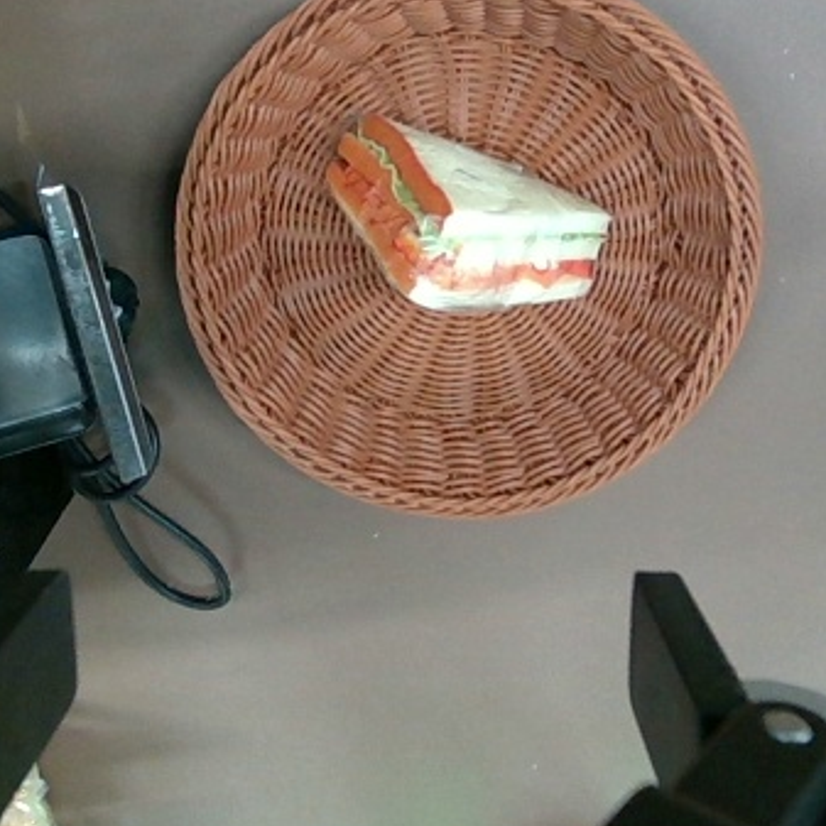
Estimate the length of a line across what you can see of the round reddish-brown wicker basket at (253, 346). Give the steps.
True size ≈ 29.1 cm
Opposite edges: (175, 236), (761, 236)
Apparent size = 761 - 175 = 586 px
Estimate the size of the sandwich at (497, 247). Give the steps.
True size ≈ 14.8 cm
Opposite edges: (328, 180), (592, 285)
Apparent size = √((592 - 328)² + (285 - 180)²) = 284 px
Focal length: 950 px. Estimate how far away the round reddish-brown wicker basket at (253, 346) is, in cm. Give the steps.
Depth = focal length × true size / apparent size = 950 × 29.1 / 586 = 47.2 cm
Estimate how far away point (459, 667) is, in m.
0.625
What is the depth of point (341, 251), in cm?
51.5
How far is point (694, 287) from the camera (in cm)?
50.2
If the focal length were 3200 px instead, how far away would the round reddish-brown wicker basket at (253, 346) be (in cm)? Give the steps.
Depth = focal length × true size / apparent size = 3200 × 29.1 / 586 = 158.9 cm
